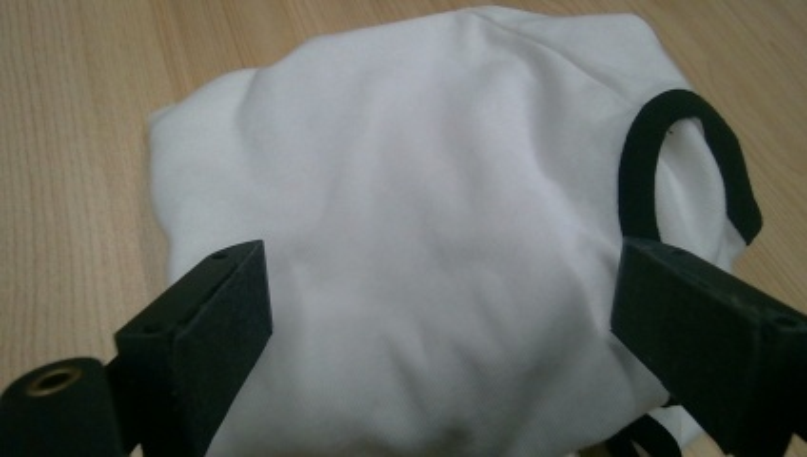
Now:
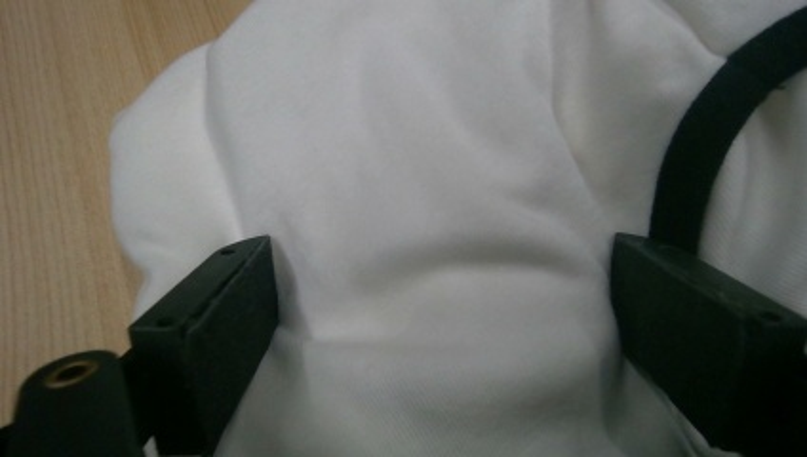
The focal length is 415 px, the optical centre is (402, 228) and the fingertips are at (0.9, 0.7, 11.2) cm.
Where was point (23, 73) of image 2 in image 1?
[50, 53]
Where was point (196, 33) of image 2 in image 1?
[220, 48]
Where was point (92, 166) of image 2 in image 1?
[116, 147]
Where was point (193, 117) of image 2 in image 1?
[231, 123]
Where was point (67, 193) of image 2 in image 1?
[91, 168]
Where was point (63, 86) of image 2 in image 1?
[90, 72]
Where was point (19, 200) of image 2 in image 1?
[43, 169]
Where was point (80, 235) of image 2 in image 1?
[103, 207]
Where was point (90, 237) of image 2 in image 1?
[112, 209]
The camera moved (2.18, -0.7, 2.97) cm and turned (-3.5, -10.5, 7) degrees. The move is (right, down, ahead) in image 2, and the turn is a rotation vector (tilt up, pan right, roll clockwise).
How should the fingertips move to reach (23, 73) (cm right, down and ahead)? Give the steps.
Same point in image 1: (50, 53)
Lens distortion: small
Without the rotation = (50, 53) rotated by (3.5, 10.5, -7) degrees = (141, 83)
Parallax in x = 141 − 23 = 118 px
Pixels from centre = 141 − 402 = -261 px
Depth = (focal length × move right − pixels from centre × move ahead) / parallax = (415 × 2.18 − (-261) × 2.97) / 118 = (904.7 − (-775.17)) / 118 = 1679.87 / 118 = 14.2 cm
Right of the camera = (x − centre x) × depth / focal length = (23 − 402) × 14.2 / 415 = -13.0 cm
Down from the camera = (y − centre y) × depth / focal length = (73 − 228) × 14.2 / 415 = -5.3 cm
From the fingertips = (right, down, depth) − fingertips = (-13.0, -5.3, 14.2) − (0.9, 0.7, 11.2) = (-13.9, -6.0, 3.0) cm
Between the fingers? no
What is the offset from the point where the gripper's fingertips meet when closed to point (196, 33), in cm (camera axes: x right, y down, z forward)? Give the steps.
Same point in image 1: (220, 48)
Lens distortion: small
Without the rotation = (220, 48) rotated by (3.5, 10.5, -7) degrees = (280, 48)
Parallax in x = 280 − 196 = 84 px
Pixels from centre = 280 − 402 = -122 px
Depth = (focal length × move right − pixels from centre × move ahead) / parallax = (415 × 2.18 − (-122) × 2.97) / 84 = (904.7 − (-362.34)) / 84 = 1267.04 / 84 = 15.1 cm
Right of the camera = (x − centre x) × depth / focal length = (196 − 402) × 15.1 / 415 = -7.5 cm
Down from the camera = (y − centre y) × depth / focal length = (33 − 228) × 15.1 / 415 = -7.1 cm
From the fingertips = (right, down, depth) − fingertips = (-7.5, -7.1, 15.1) − (0.9, 0.7, 11.2) = (-8.4, -7.8, 3.9) cm
Between the fingers? no
